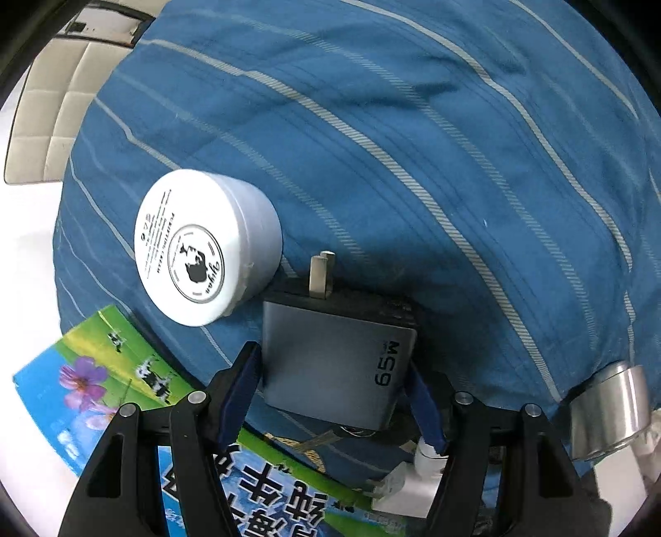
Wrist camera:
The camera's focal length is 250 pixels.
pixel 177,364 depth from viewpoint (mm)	177
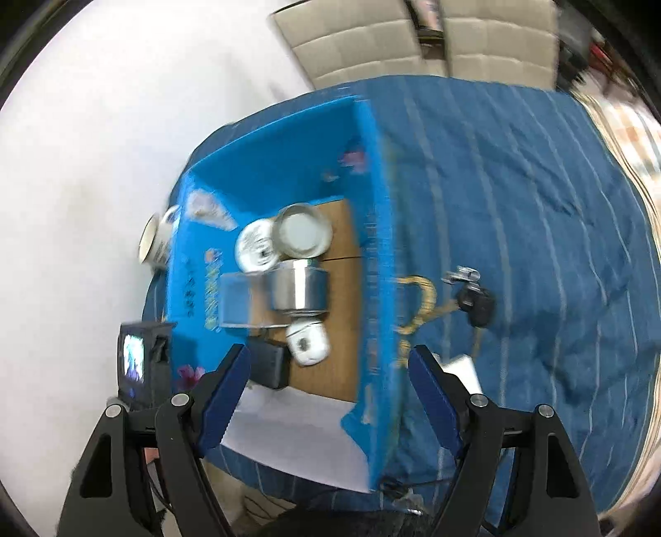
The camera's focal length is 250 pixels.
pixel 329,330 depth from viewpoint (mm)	299
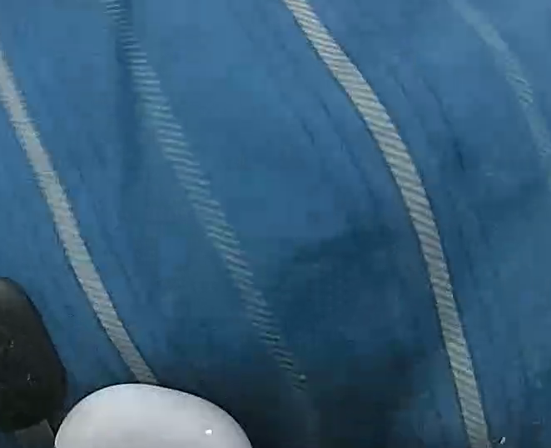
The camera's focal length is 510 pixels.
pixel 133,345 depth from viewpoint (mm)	103
